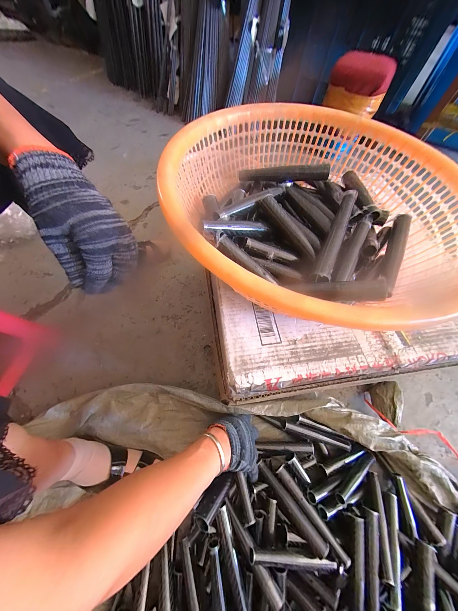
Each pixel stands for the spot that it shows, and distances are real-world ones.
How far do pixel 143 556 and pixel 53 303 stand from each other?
669 millimetres

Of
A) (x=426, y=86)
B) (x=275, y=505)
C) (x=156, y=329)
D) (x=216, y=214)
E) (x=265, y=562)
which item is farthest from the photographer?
(x=426, y=86)

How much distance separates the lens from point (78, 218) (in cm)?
18.4

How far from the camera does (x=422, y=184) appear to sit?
1.002 ft

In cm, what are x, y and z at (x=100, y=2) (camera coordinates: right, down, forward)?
(-67.4, -159.0, 103.1)

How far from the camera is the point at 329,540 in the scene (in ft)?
1.07

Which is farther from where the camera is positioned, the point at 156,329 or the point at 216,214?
the point at 156,329

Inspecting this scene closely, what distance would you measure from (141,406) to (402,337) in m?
0.54

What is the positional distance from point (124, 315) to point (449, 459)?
915 millimetres

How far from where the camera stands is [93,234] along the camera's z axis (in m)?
0.19

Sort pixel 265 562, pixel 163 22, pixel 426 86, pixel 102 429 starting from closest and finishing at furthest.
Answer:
pixel 265 562 < pixel 102 429 < pixel 163 22 < pixel 426 86

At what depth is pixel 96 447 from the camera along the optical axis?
38.2 cm

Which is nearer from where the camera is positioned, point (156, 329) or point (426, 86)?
point (156, 329)

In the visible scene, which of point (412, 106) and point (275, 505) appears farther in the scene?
point (412, 106)

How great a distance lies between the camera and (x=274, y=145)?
1.230 ft

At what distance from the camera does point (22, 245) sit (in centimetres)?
67.0

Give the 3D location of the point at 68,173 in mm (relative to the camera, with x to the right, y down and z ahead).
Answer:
(-155, -128, 189)

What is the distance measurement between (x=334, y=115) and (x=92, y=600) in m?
0.65

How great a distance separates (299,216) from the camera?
327mm

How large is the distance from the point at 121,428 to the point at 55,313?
1.326 feet

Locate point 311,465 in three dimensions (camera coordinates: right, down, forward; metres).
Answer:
(0.177, 0.343, 0.420)

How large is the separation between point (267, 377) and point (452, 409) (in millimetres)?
625

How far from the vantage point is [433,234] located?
0.28 m
